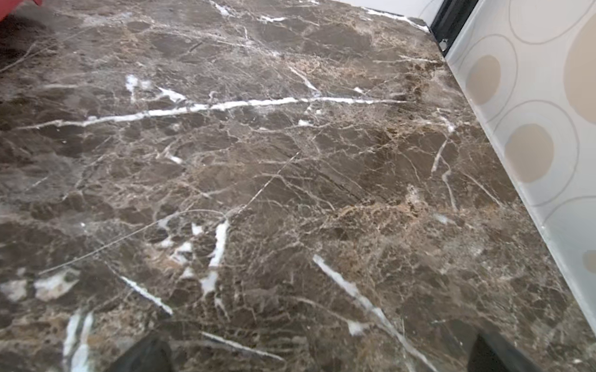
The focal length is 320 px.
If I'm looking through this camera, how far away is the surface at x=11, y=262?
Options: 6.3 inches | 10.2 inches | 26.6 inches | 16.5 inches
6.3 inches
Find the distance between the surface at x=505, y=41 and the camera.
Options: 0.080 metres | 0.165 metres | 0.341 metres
0.341 metres
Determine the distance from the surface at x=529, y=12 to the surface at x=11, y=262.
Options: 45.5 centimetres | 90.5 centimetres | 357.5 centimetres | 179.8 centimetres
45.5 centimetres
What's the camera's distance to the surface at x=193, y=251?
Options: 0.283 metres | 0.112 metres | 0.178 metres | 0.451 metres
0.178 metres
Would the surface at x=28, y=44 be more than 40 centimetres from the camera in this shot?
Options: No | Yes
No
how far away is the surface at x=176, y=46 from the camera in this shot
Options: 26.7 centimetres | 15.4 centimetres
26.7 centimetres
